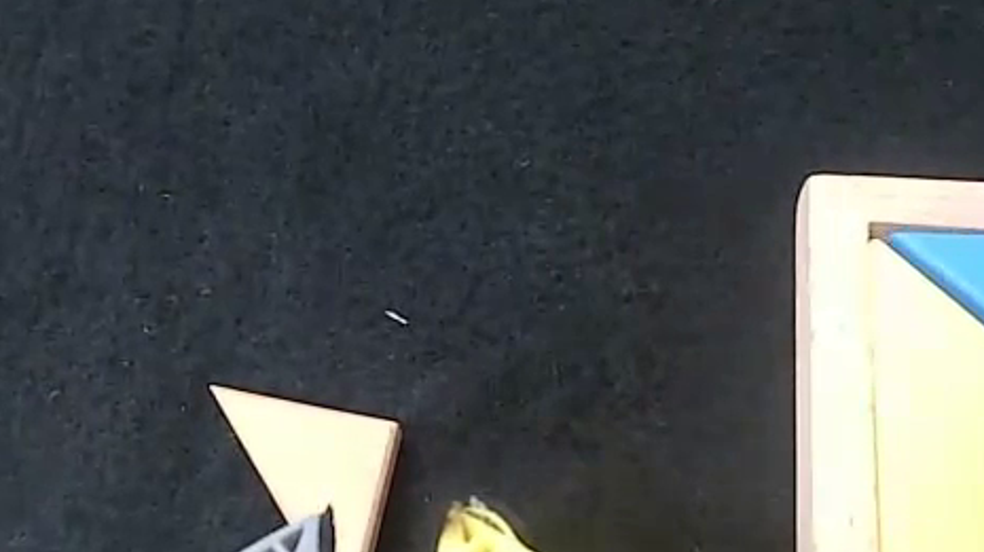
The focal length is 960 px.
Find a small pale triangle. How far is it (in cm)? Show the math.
Pixel: (318, 468)
Edges: (279, 507), (401, 436)
Size in pixels = sqrt((401 - 279)**2 + (507 - 436)**2) = 141 px
Real size ~ 2.4 cm
Distance = focal length * real size / size in pixels = 960 * 2.4 / 141 = 16.3 cm
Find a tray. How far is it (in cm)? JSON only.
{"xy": [824, 508], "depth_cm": 15.2}
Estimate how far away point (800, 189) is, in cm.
17.5
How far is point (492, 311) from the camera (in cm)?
17.5
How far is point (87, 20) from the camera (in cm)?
21.6
